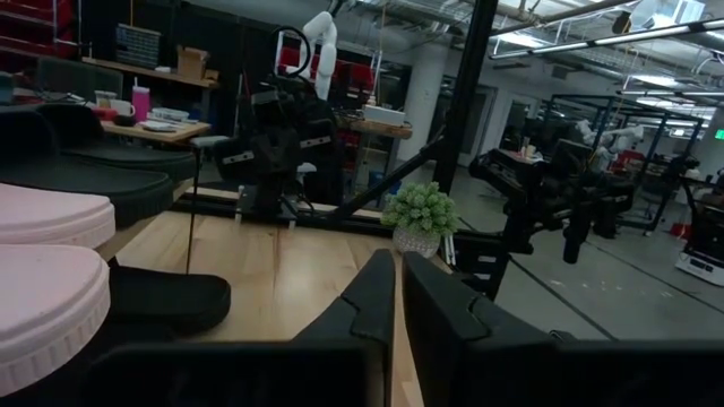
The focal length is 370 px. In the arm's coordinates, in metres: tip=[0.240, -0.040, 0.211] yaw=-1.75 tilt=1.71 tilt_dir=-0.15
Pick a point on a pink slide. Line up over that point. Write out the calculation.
Pink slide: pixel (53, 276)
Going straight down, the gripper lands at: (367, 391)
Error right in the picture ≈ -0.132 m
Error up in the picture ≈ 0.036 m
Picture right, in the arm's axes = (cos(yaw), sin(yaw)) = (cos(-1.75), sin(-1.75)) = (-0.178, -0.984)
Picture up, in the arm's axes = (-sin(yaw), cos(yaw)) = (0.984, -0.178)
Move = error right × picture right + error up × picture up = -0.132 × (-0.178, -0.984) + 0.036 × (0.984, -0.178) = (0.059, 0.123) m
Goal = tip + move = (0.240, -0.040) + (0.059, 0.123) = (0.299, 0.083) m
Length of the move = √(0.059² + 0.123²) = 0.136 m
Lined up to begin with (within 0.02 m)? 0.136 ≥ 0.02, so no
